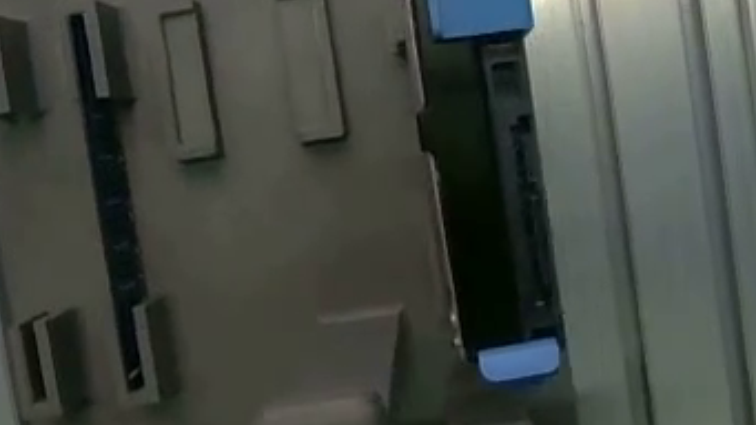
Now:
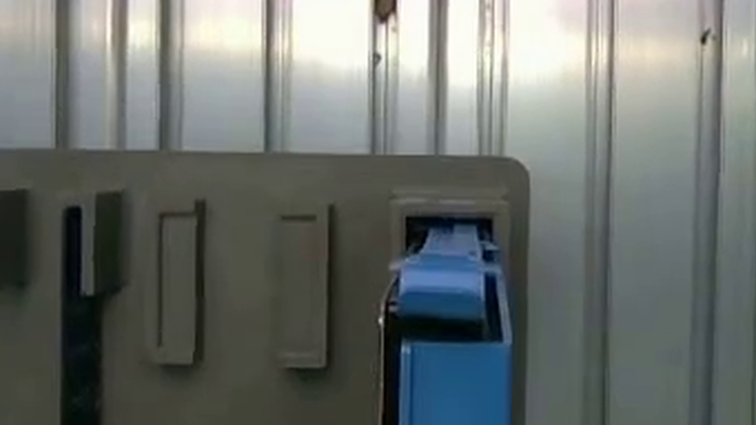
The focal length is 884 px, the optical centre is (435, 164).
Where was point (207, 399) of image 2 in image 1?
[234, 193]
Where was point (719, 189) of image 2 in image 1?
out of view
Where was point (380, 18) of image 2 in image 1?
out of view
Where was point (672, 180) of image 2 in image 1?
out of view
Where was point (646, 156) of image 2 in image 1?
out of view
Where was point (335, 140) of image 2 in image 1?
out of view
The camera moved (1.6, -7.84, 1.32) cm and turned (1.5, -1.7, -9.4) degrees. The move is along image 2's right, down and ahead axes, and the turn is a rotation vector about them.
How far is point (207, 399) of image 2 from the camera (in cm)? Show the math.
Same point in image 1: (234, 193)
Lens distortion: small
With the camera's turn undone = (234, 193) rotated by (-1.5, 1.7, 9.4) degrees = (257, 185)
Disparity in y = 185 − 399 = -214 px
Pixels from centre = 185 − 164 = 21 px
Depth = (focal length × move down − pixels from centre × move ahead) ÷ disparity = (884 × (-7.84) − 21 × 1.32) ÷ (-214) = (-6930.56 − 27.72) ÷ (-214) = -6958.28 ÷ (-214) = 32.5 cm
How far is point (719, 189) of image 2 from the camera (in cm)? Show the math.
Same point in image 1: out of view, so can't triangulate
Estimated depth ≈ 32.6 cm
